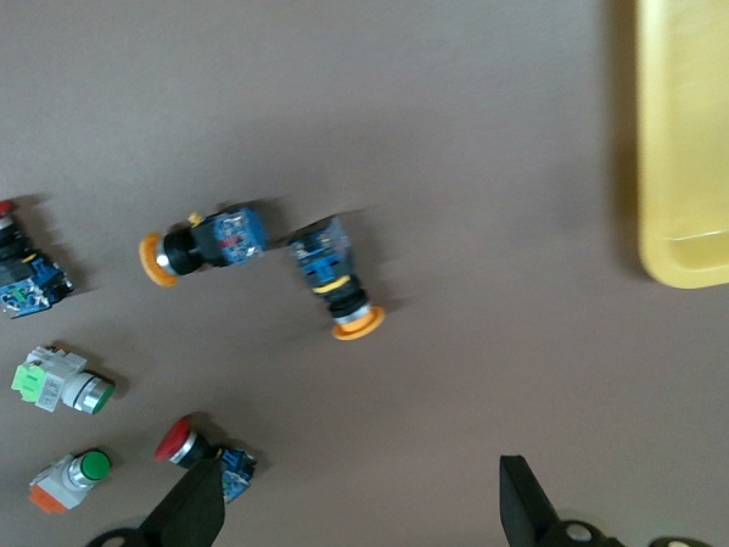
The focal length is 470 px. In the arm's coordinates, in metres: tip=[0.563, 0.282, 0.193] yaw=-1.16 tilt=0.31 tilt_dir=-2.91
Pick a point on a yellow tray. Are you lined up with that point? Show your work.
Yellow tray: pixel (707, 51)
Where the gripper would land: (389, 267)
Offset right in the image ≈ 0.190 m
Offset up in the image ≈ 0.138 m
Image right, in the arm's axes = (cos(yaw), sin(yaw)) = (cos(-1.16), sin(-1.16)) = (0.399, -0.917)
Image up, in the arm's axes = (-sin(yaw), cos(yaw)) = (0.917, 0.399)
Move = offset right × image right + offset up × image up = 0.190 × (0.399, -0.917) + 0.138 × (0.917, 0.399) = (0.202, -0.119) m
Goal = tip + move = (0.563, 0.282) + (0.202, -0.119) = (0.765, 0.163) m
Distance to move = √(0.202² + (-0.119)²) = 0.234 m
Lined up (within 0.02 m)? 0.234 ≥ 0.02, so no
